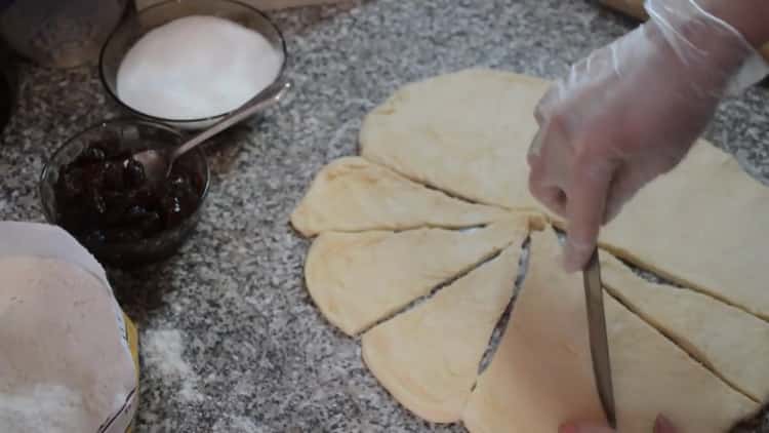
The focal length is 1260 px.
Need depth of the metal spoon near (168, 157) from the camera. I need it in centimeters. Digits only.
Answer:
92.7
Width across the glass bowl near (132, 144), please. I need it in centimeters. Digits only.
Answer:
11.0
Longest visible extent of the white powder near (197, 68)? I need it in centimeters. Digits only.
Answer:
13.3
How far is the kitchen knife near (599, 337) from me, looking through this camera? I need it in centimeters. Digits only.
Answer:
86.0
